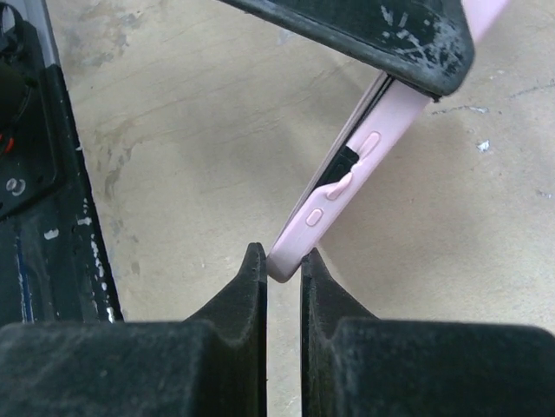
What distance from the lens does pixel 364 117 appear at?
0.110 meters

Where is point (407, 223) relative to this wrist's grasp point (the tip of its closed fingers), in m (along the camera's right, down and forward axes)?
(0.064, -0.010, 0.043)

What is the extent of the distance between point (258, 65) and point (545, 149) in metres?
0.179

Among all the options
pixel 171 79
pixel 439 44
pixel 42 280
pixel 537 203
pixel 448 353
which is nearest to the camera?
pixel 448 353

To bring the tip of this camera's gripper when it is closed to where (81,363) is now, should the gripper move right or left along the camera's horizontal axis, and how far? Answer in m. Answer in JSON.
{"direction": "left", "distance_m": 0.020}

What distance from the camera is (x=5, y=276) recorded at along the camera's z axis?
27.2 centimetres

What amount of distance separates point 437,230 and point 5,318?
0.927 ft

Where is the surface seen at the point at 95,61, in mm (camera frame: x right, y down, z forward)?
(-155, -126, 327)

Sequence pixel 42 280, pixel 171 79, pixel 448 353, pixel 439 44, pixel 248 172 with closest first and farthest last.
pixel 448 353, pixel 439 44, pixel 248 172, pixel 42 280, pixel 171 79

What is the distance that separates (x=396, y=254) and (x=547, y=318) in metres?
0.070

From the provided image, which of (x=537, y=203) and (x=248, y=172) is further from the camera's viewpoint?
(x=248, y=172)

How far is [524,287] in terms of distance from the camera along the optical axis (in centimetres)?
16.4

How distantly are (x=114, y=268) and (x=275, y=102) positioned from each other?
0.151 meters

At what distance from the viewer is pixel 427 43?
92mm

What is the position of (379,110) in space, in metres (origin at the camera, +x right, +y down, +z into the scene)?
(0.029, -0.028, 0.107)

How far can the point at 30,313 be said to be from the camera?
0.837ft

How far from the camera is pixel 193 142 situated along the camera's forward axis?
0.852ft

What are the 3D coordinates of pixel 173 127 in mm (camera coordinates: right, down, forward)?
(-73, -57, 271)

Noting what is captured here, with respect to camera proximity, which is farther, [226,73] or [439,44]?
[226,73]

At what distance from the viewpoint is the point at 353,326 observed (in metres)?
0.034

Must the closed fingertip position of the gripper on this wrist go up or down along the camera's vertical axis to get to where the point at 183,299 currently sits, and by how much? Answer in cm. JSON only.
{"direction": "down", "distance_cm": 3.6}

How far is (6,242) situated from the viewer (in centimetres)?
28.3

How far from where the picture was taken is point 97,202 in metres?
0.274

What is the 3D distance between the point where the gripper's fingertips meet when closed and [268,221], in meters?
0.073

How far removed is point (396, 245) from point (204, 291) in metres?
0.112

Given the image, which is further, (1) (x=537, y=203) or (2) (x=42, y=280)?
(2) (x=42, y=280)

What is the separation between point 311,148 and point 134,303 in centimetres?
14.5
